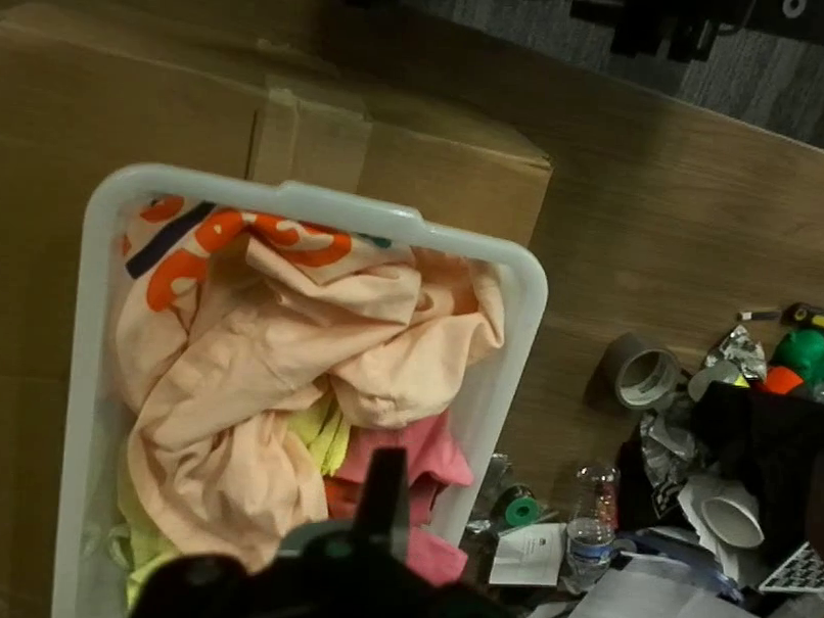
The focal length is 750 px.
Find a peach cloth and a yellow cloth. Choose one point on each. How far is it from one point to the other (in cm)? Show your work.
Peach cloth: pixel (278, 310), depth: about 46.9 cm
Yellow cloth: pixel (319, 425), depth: about 51.1 cm
Offset across the image: about 7.7 cm
Depth offset = 51.1 - 46.9 = 4.2 cm
Distance = sqrt(offset across the image^2 + depth offset^2) = sqrt(7.7^2 + 4.2^2) = 8.8 cm
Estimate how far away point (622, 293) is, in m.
0.912
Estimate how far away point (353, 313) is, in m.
0.467
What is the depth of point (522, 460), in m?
0.999
